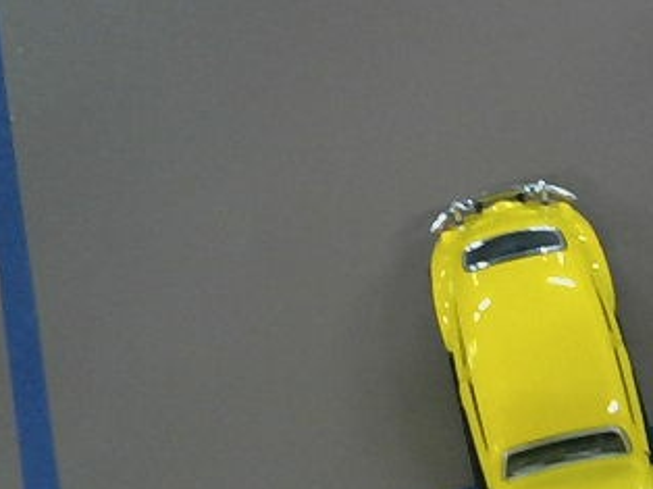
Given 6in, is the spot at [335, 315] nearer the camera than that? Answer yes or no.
No
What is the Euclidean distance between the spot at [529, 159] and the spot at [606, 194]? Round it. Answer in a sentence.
The distance separating the spot at [529, 159] and the spot at [606, 194] is roughly 1in.
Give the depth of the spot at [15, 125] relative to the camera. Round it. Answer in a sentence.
From the viewpoint of this photo, the spot at [15, 125] is 13in away.
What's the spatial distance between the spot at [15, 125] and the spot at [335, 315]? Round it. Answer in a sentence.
Taking depth into account, the spot at [15, 125] and the spot at [335, 315] are 5in apart.
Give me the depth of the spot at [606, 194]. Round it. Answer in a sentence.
In camera coordinates, the spot at [606, 194] has a depth of 11in.
